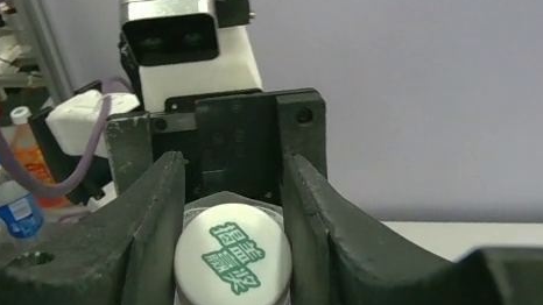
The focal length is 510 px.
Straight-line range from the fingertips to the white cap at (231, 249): 3 cm.
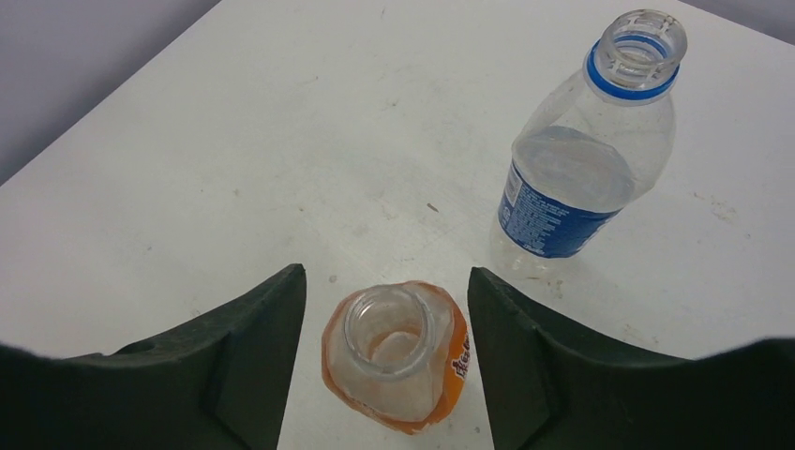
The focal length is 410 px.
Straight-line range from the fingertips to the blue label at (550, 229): 13 cm.
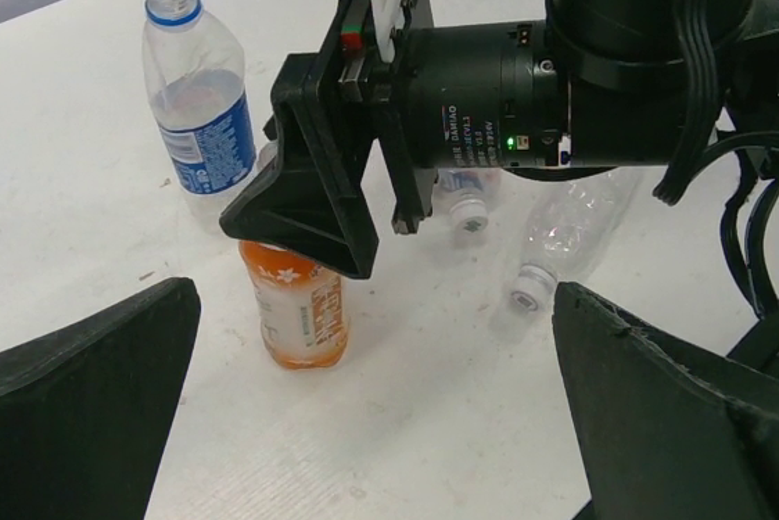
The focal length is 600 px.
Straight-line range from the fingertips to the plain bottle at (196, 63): 27 cm.
